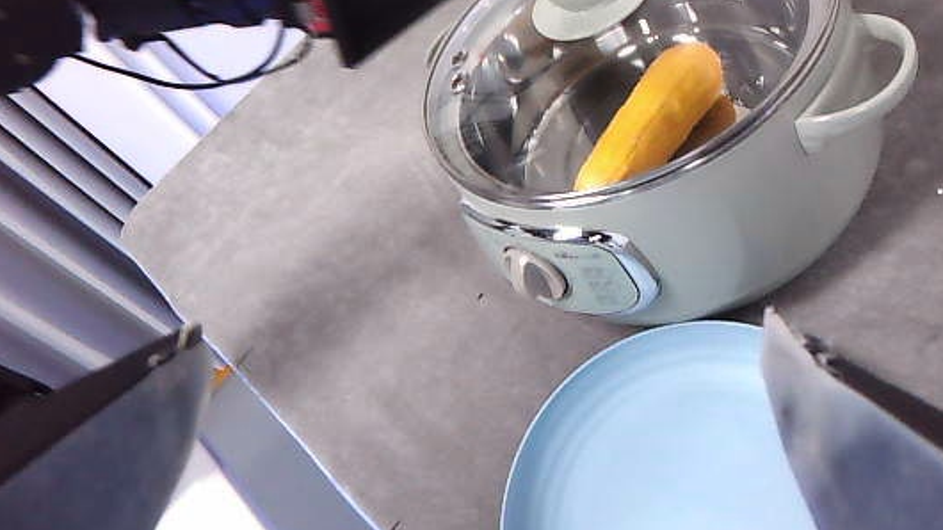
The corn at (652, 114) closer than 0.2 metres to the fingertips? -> Nope.
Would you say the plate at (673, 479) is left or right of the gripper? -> right
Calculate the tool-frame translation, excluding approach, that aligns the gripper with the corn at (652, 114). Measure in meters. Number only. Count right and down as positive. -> 0.095, 0.056
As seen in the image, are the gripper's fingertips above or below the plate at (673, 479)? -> Above.
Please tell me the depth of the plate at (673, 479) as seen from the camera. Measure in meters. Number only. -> 0.083
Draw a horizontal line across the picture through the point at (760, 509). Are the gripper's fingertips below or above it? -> Above.
